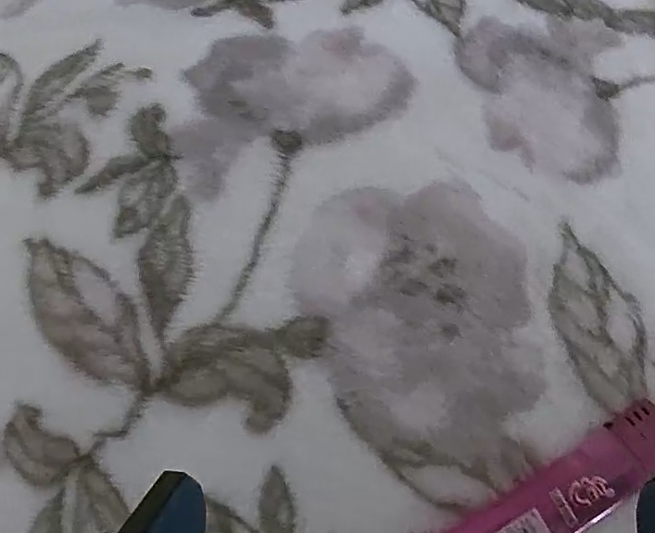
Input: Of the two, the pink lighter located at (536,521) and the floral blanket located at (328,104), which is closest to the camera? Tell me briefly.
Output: The pink lighter is closer.
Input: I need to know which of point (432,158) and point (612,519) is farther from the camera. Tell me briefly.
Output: Point (432,158) is deeper.
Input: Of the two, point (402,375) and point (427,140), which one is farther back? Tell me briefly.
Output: It's point (427,140).
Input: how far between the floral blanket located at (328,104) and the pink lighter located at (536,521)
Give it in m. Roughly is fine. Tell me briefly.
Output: It comes to 0.13 metres.
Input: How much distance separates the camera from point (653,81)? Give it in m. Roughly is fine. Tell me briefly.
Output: 0.16 metres, roughly.
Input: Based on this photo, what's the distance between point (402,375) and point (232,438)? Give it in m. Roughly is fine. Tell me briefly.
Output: Around 0.05 metres.
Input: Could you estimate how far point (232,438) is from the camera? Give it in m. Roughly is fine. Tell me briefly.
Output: Approximately 0.13 metres.
